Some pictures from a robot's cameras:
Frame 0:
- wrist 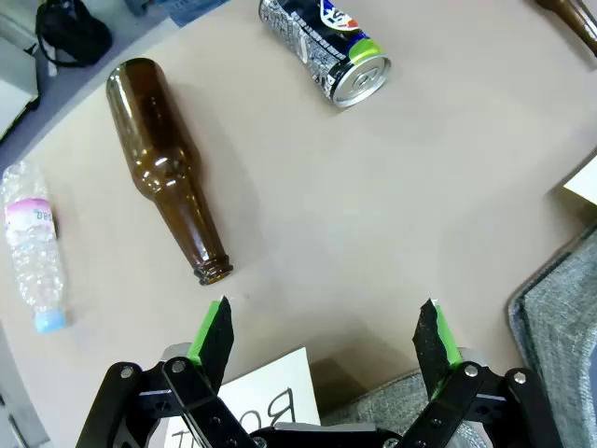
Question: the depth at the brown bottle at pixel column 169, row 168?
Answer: roughly 227mm

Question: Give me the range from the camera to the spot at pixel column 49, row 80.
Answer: roughly 1455mm

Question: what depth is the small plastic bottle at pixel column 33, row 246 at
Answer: roughly 250mm

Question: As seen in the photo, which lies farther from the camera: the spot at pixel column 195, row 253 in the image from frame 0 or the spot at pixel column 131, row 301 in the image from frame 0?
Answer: the spot at pixel column 131, row 301 in the image from frame 0

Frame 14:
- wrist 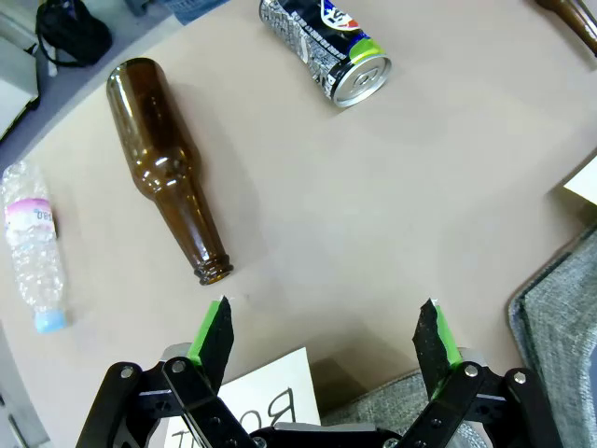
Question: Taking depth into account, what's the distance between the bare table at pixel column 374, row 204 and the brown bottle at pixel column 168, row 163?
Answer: roughly 151mm

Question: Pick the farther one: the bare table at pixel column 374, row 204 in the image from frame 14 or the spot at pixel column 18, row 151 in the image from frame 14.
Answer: the spot at pixel column 18, row 151 in the image from frame 14

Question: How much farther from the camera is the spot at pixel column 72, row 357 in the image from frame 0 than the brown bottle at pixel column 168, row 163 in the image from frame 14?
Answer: 47mm

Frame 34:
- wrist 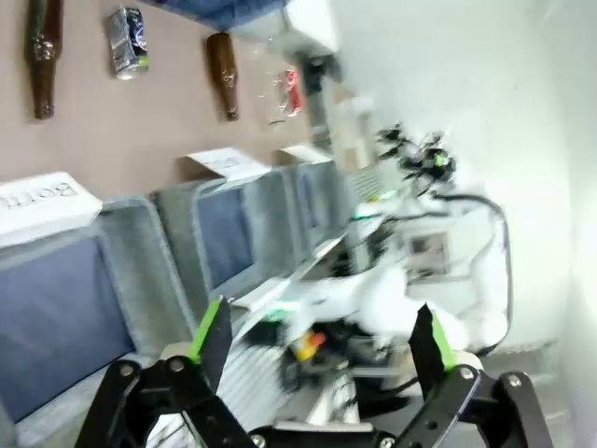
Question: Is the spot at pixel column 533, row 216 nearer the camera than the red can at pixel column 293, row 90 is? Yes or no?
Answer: no

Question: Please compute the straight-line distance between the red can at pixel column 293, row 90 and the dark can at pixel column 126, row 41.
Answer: roughly 606mm

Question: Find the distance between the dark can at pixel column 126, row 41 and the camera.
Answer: roughly 402mm

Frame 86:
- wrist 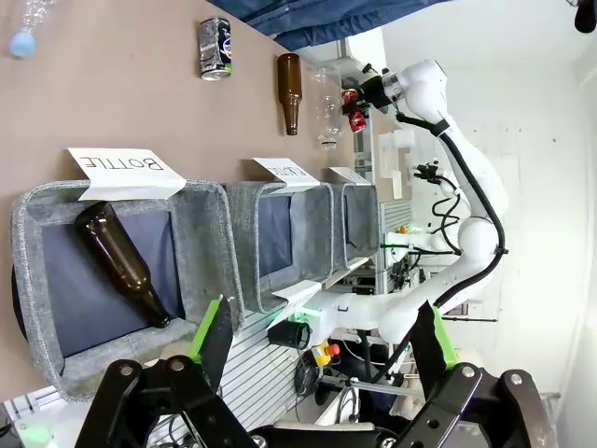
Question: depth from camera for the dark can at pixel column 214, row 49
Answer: roughly 509mm

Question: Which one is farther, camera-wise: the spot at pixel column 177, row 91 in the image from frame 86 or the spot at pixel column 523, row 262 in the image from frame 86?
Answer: the spot at pixel column 523, row 262 in the image from frame 86

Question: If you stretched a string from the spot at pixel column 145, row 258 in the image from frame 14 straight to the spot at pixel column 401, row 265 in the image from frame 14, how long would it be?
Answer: roughly 206mm

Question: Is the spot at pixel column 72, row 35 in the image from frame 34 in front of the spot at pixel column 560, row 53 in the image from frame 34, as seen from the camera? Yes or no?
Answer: yes

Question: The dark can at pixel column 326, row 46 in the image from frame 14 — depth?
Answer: roughly 213mm

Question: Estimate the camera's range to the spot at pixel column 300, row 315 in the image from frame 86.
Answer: roughly 1064mm

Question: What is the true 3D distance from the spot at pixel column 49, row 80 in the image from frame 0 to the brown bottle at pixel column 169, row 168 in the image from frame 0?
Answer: roughly 2011mm

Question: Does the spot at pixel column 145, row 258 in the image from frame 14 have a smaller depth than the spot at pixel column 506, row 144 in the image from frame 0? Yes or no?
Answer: no

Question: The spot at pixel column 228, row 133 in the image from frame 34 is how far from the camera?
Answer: roughly 684mm

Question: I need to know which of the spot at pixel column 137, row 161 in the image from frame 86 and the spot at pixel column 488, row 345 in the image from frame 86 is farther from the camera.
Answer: the spot at pixel column 488, row 345 in the image from frame 86

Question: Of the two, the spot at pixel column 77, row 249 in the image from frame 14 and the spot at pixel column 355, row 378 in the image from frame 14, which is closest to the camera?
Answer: the spot at pixel column 355, row 378 in the image from frame 14

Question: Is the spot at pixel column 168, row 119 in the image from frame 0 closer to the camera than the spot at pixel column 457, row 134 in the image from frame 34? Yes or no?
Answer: yes

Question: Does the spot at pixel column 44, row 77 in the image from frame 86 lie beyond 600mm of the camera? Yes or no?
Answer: no

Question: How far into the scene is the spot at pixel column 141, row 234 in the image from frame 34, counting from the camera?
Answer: roughly 394mm

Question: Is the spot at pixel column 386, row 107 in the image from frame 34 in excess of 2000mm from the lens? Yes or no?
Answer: yes

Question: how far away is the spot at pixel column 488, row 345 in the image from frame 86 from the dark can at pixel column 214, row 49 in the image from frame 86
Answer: roughly 4130mm

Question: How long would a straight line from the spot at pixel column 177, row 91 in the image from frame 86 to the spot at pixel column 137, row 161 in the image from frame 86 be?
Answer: roughly 166mm

